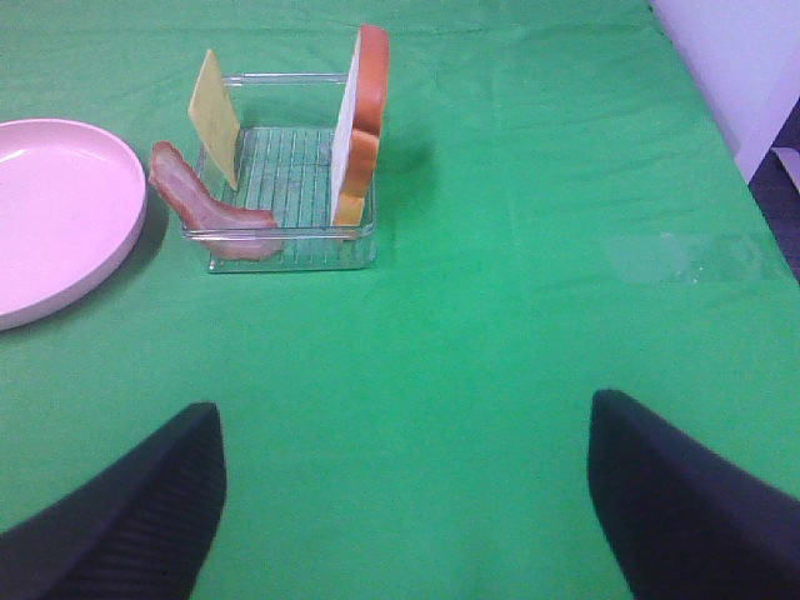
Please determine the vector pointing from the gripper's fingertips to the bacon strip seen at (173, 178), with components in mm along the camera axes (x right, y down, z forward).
(-151, -98, 299)

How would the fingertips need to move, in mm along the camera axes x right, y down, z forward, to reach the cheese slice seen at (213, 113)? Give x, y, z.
(-148, -162, 379)

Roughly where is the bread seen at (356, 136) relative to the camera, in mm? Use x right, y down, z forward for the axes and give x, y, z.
(-28, -93, 412)

